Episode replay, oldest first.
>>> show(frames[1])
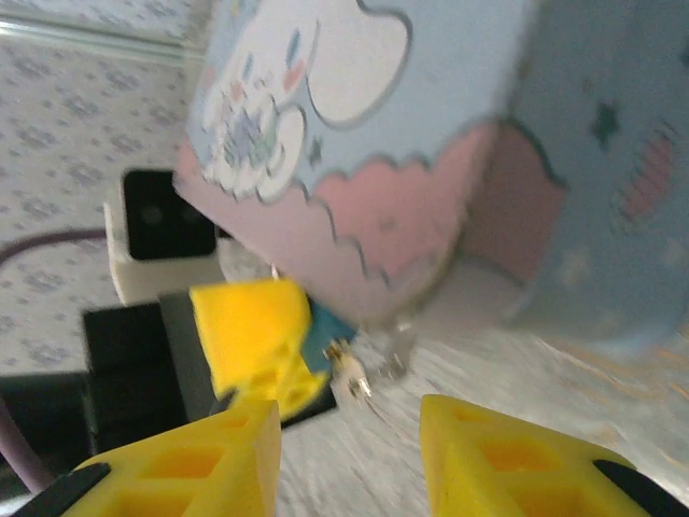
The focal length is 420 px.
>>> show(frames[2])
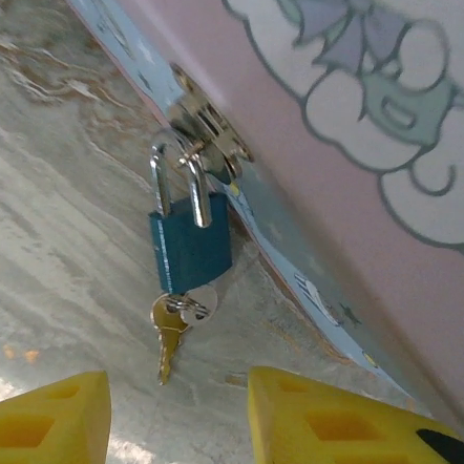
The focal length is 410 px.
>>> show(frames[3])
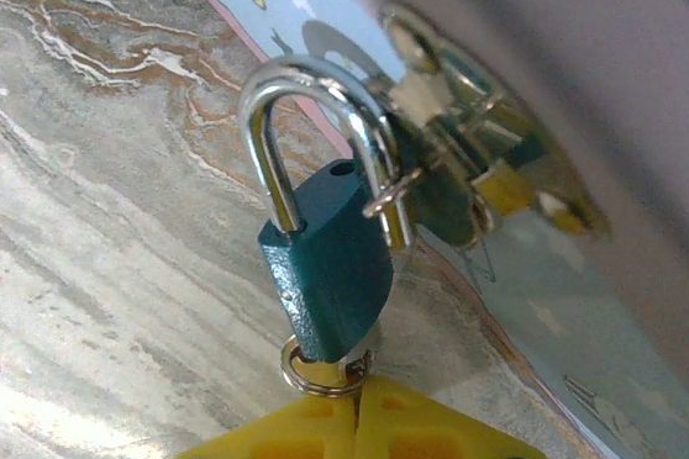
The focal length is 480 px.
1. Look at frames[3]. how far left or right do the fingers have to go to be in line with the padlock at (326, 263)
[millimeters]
4 millimeters to the left
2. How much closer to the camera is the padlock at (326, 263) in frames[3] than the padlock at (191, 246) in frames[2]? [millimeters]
55 millimeters
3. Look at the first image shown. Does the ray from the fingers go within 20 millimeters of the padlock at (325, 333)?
Yes
